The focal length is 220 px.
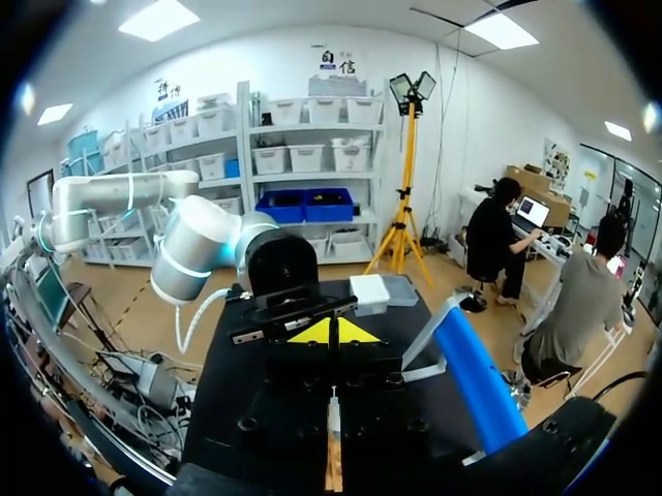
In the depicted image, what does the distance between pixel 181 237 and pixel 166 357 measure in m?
1.602

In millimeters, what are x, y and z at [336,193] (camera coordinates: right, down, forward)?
(11, -512, 2265)

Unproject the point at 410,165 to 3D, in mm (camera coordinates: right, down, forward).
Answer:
(636, -654, 1713)

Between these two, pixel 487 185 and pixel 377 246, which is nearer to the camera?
pixel 377 246

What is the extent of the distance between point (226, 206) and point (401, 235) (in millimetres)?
1621

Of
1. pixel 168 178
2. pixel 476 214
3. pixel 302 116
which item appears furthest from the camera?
pixel 302 116

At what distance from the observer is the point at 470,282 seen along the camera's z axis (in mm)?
1974

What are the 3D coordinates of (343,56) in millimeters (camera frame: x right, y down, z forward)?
(86, -1928, 1652)

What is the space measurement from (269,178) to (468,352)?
1.805 meters

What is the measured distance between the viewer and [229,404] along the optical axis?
362 mm

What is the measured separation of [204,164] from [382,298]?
1.852 m

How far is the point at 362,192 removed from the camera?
238.2 centimetres

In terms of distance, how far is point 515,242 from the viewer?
4.083ft

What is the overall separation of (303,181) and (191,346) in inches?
75.87

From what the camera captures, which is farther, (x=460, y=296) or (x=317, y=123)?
(x=460, y=296)

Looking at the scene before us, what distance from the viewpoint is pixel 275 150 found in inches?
64.24

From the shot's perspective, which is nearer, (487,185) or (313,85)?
(313,85)

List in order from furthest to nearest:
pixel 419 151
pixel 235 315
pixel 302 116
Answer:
1. pixel 419 151
2. pixel 302 116
3. pixel 235 315

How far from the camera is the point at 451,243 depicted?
236.1cm

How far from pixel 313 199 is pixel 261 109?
3.692ft

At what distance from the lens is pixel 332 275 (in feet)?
7.013

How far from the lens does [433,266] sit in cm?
228.3

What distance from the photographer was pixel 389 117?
6.535ft
